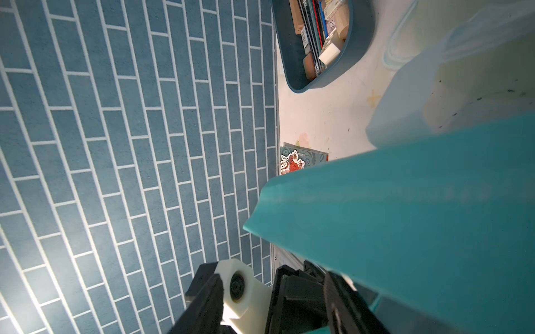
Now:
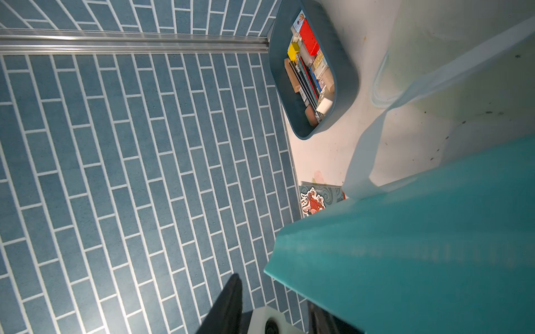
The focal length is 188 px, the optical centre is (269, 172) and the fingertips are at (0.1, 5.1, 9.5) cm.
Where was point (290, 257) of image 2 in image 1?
[275, 209]
